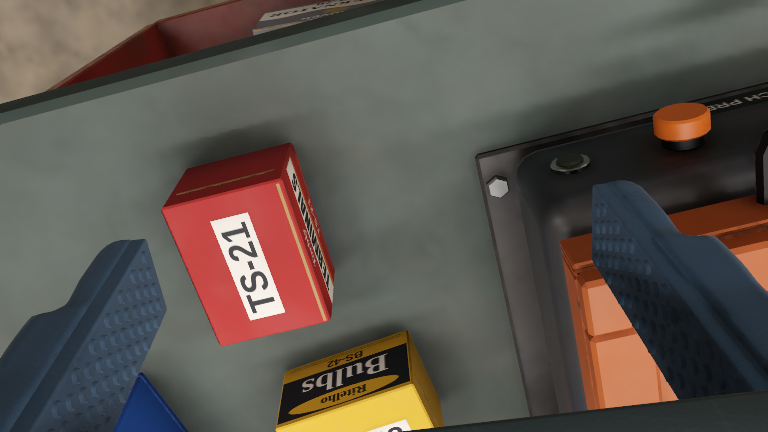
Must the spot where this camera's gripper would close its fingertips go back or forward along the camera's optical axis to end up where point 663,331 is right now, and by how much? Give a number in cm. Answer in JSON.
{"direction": "back", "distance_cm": 4.0}

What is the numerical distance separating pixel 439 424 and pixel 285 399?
98 millimetres

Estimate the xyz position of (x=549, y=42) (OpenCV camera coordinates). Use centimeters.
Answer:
(8.9, -9.4, 37.8)

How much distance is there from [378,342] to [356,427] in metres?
0.059

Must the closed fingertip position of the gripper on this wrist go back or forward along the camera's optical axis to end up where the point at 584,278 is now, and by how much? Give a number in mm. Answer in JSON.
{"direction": "forward", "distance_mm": 128}

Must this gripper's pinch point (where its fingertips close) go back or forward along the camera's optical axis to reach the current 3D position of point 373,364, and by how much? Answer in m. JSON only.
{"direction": "forward", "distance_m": 0.271}

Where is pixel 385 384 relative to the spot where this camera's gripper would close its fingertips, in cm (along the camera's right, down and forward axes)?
(0.3, 9.2, 24.9)

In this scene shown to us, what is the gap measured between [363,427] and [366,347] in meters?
0.055

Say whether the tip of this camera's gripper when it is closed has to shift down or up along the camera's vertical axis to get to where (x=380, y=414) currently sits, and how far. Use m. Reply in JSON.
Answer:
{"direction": "down", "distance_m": 0.110}

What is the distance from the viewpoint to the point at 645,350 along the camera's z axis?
30.2cm

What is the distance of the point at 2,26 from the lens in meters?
1.256

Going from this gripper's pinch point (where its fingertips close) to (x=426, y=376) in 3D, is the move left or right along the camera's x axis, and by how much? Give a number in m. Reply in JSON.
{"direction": "right", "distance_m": 0.031}

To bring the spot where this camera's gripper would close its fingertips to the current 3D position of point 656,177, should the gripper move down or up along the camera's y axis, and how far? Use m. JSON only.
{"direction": "up", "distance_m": 0.026}

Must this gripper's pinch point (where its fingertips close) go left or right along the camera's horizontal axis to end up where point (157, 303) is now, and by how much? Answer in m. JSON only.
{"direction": "left", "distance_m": 0.050}

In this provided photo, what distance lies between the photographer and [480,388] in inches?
18.79

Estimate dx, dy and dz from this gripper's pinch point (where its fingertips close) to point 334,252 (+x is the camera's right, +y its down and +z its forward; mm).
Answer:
(-28, 15, 266)

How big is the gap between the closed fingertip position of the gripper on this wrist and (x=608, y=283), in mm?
53

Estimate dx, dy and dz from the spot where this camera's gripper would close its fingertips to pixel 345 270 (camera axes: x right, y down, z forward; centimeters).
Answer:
(-2.1, 2.6, 27.1)

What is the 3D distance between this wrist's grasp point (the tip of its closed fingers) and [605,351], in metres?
0.177

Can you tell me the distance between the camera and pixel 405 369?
0.418 meters
